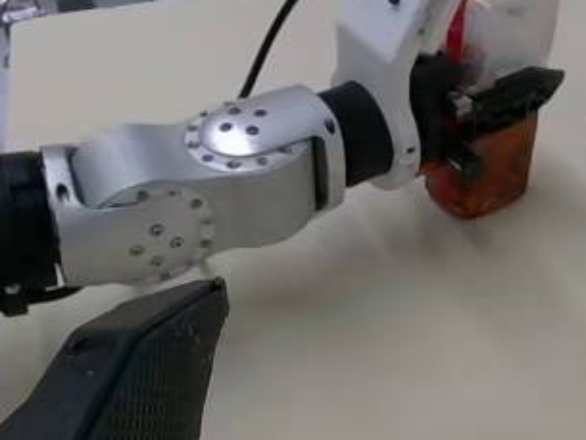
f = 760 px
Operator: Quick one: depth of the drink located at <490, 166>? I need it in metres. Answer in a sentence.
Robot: The drink located at <490, 166> appears at a camera distance of 0.391 m.
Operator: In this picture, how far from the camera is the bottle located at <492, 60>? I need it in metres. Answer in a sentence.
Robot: As far as I can tell, the bottle located at <492, 60> is 0.351 m from the camera.
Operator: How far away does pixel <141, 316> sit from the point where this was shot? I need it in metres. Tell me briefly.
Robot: The camera sees pixel <141, 316> at a depth of 0.085 m.
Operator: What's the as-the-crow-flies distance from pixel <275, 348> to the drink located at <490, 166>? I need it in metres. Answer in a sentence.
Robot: The real-world distance between pixel <275, 348> and the drink located at <490, 166> is approximately 0.147 m.
